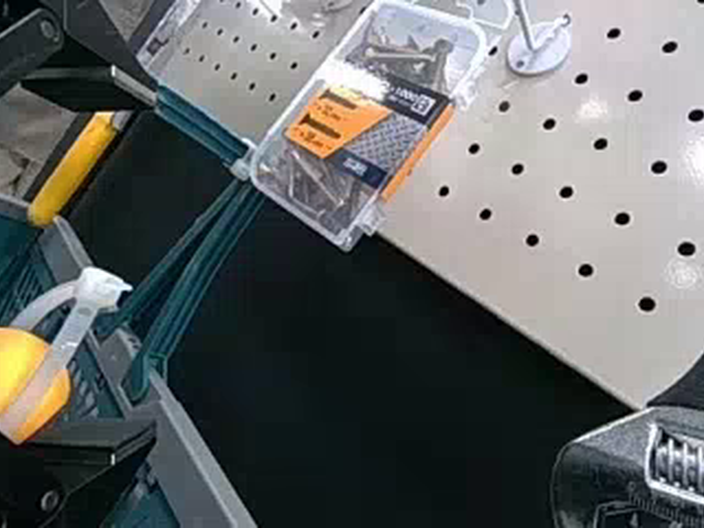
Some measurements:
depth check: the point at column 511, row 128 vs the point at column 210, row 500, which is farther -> Measured from the camera, the farther of the point at column 511, row 128 and the point at column 210, row 500 is the point at column 511, row 128.
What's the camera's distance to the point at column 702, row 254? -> From the lens, the point at column 702, row 254 is about 7.6in away.
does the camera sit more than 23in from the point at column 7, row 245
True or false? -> False
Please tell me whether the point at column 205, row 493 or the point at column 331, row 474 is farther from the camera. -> Between the point at column 205, row 493 and the point at column 331, row 474, the more distant from the lens is the point at column 331, row 474.
